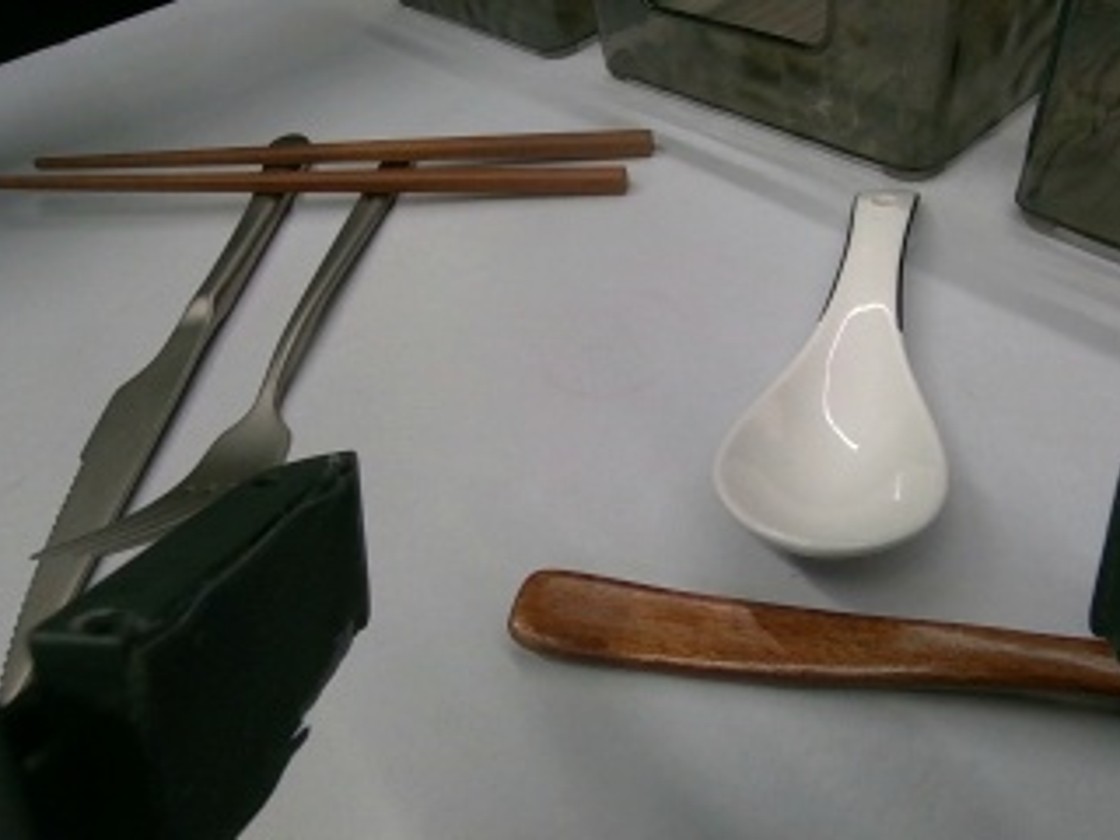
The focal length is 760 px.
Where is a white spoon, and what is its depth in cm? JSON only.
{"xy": [827, 474], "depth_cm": 14.5}
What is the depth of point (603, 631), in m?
0.138
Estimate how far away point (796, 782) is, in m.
0.120
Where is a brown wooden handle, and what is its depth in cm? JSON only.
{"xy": [586, 617], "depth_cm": 14.0}
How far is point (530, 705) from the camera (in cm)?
13.6
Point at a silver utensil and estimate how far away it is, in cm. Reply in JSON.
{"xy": [250, 446], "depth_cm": 19.1}
